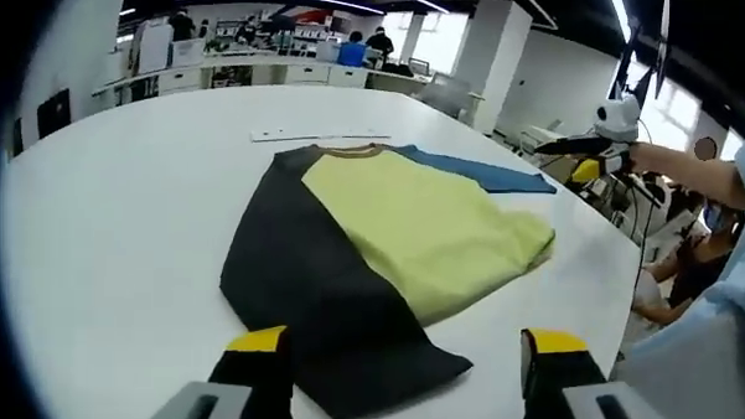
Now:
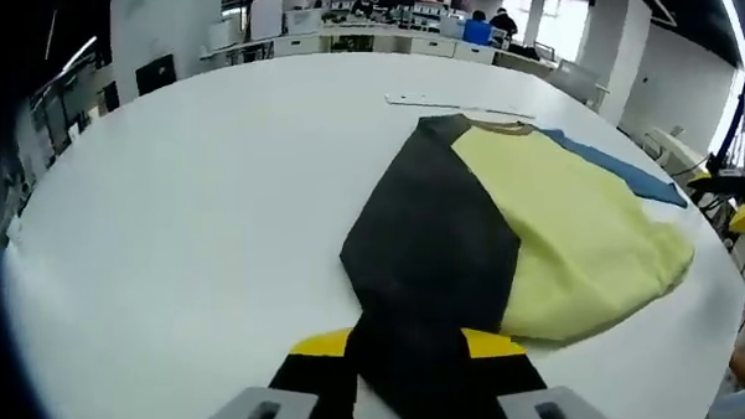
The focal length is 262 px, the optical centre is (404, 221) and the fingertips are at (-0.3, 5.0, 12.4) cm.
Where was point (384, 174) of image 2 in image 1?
[246, 210]
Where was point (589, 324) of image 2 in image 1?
[432, 312]
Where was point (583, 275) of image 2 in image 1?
[420, 274]
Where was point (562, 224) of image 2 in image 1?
[400, 233]
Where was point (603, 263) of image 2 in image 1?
[441, 260]
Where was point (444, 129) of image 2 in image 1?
[296, 162]
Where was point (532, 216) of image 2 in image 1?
[370, 231]
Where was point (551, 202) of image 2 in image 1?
[392, 215]
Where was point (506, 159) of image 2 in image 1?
[353, 182]
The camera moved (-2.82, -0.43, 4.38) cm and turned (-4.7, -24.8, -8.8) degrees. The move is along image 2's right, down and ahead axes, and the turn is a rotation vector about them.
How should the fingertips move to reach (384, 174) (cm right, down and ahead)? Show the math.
In image 1: (246, 210)
Lens distortion: too large to triangulate
Depth ≈ 23.7 cm
Right of the camera = (x - centre x) * depth / focal length = (384 - 404) * 23.7 / 262 = -1.8 cm
Down from the camera = (y - centre y) * depth / focal length = (174 - 221) * 23.7 / 262 = -4.3 cm
Offset = (right, down, depth) - fingertips = (-1.8, -4.3, 23.7) - (-0.3, 5.0, 12.4) = (-1.5, -9.3, 11.3) cm
If I closed now, would that point be between the fingertips? no
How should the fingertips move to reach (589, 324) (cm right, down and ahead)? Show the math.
In image 1: (432, 312)
Lens distortion: too large to triangulate
Depth ≈ 13.0 cm
Right of the camera ≈ 12.1 cm
Down from the camera ≈ 6.7 cm
Offset = (right, down, depth) - fingertips = (12.1, 6.7, 13.0) - (-0.3, 5.0, 12.4) = (12.4, 1.7, 0.6) cm
If I closed now, would that point be between the fingertips? no
